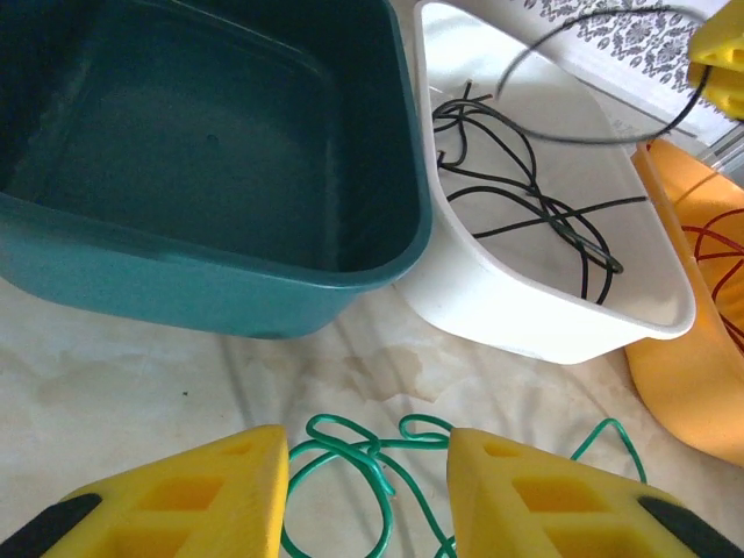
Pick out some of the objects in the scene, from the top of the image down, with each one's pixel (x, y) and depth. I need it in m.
1. teal plastic bin: [252, 167], 0.235 m
2. white plastic bin: [516, 291], 0.182 m
3. red wire: [736, 334], 0.357 m
4. orange plastic bin: [692, 384], 0.241 m
5. green wire: [366, 456], 0.168 m

